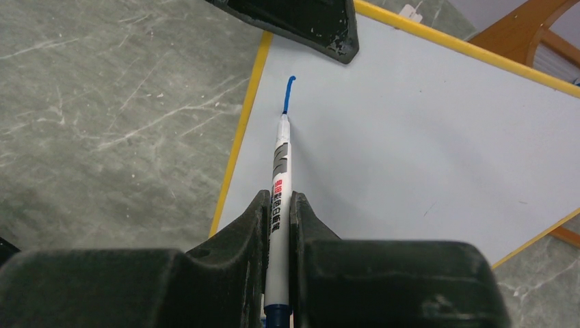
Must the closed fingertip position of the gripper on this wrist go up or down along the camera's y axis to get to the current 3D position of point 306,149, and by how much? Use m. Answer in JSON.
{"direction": "up", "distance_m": 0.029}

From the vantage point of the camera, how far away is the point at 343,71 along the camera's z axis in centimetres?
19.4

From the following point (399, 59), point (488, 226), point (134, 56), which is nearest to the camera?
point (399, 59)

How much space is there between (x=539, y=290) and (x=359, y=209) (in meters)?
0.433

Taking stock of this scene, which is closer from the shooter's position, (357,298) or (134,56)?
(357,298)

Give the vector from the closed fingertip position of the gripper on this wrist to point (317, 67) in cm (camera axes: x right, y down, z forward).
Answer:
(2.0, -8.0, 4.2)

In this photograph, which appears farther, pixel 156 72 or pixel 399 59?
pixel 156 72

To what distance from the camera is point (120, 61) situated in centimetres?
35.5

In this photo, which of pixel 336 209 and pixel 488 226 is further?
pixel 488 226

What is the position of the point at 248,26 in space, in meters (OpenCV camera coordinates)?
(-0.067, -0.192, 0.417)

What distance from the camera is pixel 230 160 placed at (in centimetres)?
23.8

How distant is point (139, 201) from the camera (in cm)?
33.2

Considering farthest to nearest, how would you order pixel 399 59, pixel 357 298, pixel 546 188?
1. pixel 546 188
2. pixel 399 59
3. pixel 357 298

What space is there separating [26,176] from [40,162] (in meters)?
0.018

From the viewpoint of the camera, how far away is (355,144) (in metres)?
0.234

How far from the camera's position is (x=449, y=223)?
30.7cm

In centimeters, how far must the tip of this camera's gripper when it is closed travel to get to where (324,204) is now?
13.3

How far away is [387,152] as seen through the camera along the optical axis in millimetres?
241

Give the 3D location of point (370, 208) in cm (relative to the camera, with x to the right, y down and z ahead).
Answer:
(7.1, 4.3, 28.3)

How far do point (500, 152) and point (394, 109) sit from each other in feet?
0.351

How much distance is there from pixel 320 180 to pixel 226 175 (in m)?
0.079

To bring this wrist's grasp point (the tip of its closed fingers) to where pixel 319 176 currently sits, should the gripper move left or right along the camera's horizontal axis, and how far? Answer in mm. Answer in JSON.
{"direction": "right", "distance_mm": 26}

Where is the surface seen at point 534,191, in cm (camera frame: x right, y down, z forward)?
(22.7, 2.8, 27.9)

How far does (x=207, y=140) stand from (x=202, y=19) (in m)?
0.169

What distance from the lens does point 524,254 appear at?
19.38 inches

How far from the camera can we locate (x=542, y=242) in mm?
511

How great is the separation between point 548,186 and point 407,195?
0.438ft
